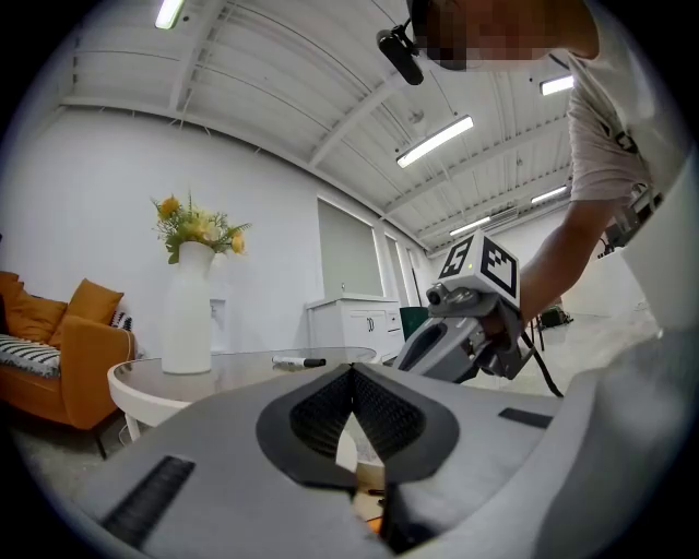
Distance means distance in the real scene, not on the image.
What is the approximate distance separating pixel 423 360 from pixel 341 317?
1.190 metres

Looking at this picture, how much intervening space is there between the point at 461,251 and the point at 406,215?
4115 mm

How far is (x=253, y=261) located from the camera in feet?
4.456

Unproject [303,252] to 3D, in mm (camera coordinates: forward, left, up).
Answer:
(1800, 533, 296)

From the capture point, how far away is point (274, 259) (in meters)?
1.518

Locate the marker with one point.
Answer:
(296,361)

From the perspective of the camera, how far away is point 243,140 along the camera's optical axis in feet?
5.043

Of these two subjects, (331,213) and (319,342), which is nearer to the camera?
(319,342)

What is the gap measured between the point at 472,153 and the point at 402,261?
276.5 cm

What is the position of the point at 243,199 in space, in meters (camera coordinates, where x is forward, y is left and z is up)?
(1.414, 1.098, 0.817)

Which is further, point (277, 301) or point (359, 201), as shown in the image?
point (359, 201)

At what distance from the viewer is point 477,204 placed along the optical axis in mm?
3458

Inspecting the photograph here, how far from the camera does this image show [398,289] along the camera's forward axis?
3.479 metres

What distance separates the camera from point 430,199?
3.281m

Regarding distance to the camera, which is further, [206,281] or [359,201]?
[359,201]

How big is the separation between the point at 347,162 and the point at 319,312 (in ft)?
7.609

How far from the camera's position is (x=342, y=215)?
106.83 inches

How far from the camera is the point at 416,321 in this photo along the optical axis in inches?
82.77
